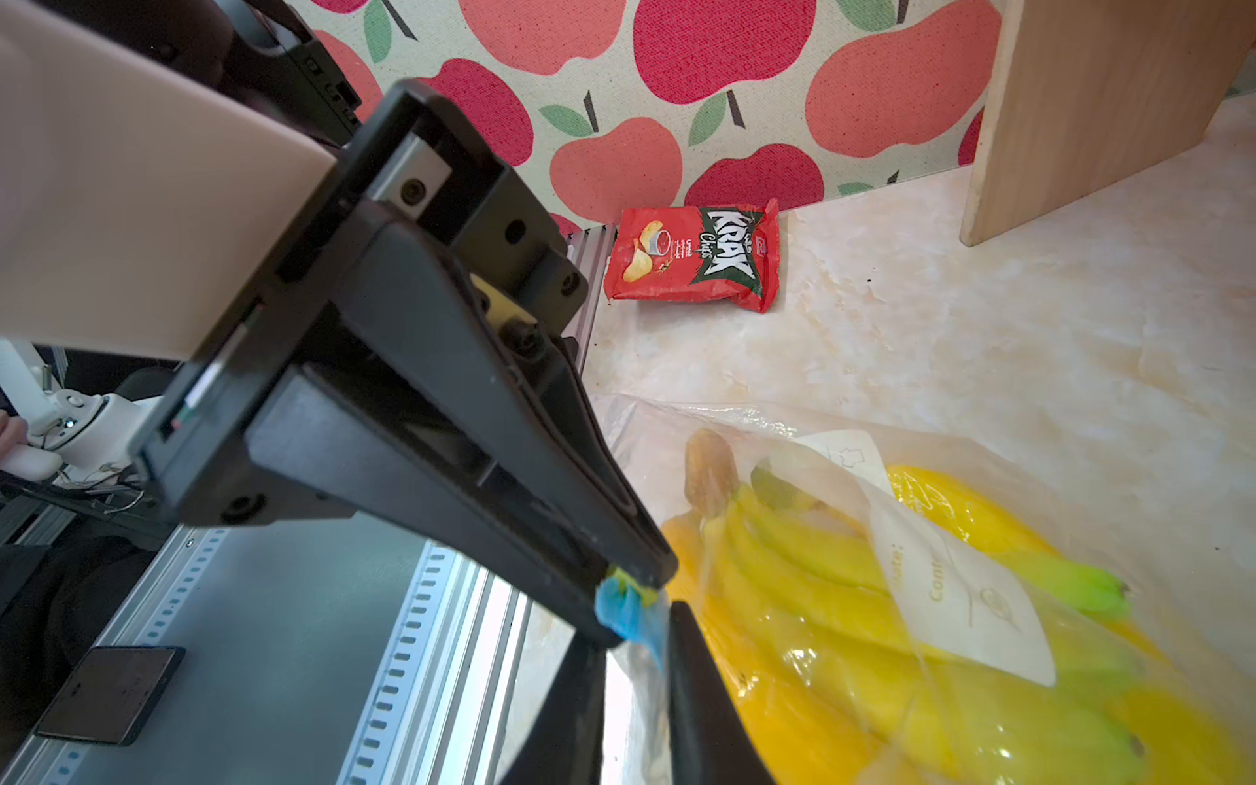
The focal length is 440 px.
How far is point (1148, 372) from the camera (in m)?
0.298
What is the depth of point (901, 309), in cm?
39.7
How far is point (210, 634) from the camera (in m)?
0.465
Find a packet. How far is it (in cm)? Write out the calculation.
Pixel: (691, 254)
Opposite edges: (612, 251), (780, 255)
Size in the image = √((780 − 612)² + (255 − 251)²) = 168 px
Actual size ≈ 19.0 cm
Depth = focal length × actual size ÷ size in the image = 440 × 19.0 ÷ 168 = 49.8 cm
